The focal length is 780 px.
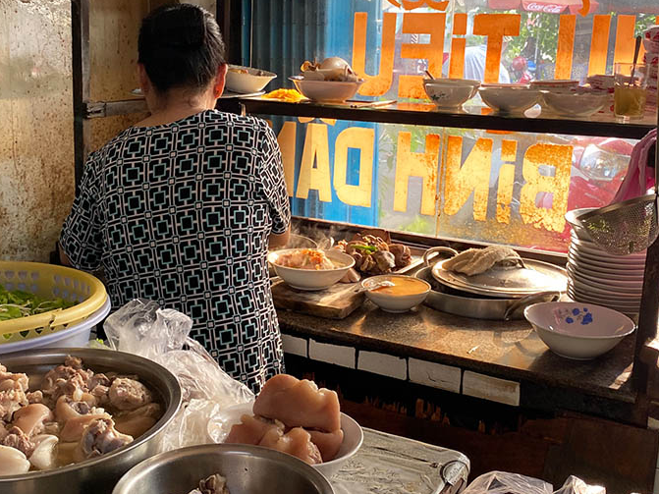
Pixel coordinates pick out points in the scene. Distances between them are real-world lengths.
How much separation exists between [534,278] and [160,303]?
1.52 m

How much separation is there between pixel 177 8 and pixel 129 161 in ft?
1.49

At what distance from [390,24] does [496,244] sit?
1.21 m

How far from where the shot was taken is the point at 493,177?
152 inches

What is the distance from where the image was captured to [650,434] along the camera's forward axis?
2360 millimetres

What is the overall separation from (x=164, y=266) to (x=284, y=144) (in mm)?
2145

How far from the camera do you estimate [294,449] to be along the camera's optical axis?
1324 millimetres

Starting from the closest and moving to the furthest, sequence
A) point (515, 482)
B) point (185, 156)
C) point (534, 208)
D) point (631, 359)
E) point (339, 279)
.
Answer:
1. point (515, 482)
2. point (185, 156)
3. point (631, 359)
4. point (339, 279)
5. point (534, 208)

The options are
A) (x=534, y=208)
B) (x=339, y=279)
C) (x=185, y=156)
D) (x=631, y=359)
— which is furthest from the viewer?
(x=534, y=208)

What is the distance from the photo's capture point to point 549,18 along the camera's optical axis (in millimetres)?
3559

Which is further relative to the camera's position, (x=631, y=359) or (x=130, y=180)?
(x=631, y=359)

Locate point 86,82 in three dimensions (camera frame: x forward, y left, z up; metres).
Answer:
(2.94, 0.94, 0.64)

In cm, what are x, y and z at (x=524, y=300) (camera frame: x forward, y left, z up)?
(290, -71, -19)

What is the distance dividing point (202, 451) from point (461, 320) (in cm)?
182

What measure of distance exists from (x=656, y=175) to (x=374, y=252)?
1.37m

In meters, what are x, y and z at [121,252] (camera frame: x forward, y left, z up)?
(2.23, 0.60, -0.02)

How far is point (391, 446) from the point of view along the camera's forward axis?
1.60 metres

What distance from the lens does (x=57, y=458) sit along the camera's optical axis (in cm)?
123

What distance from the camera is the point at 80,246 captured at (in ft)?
7.50

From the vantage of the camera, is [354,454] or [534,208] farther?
[534,208]

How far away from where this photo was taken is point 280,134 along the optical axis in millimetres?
4251

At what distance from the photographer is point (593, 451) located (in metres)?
2.48

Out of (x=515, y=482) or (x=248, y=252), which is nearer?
(x=515, y=482)
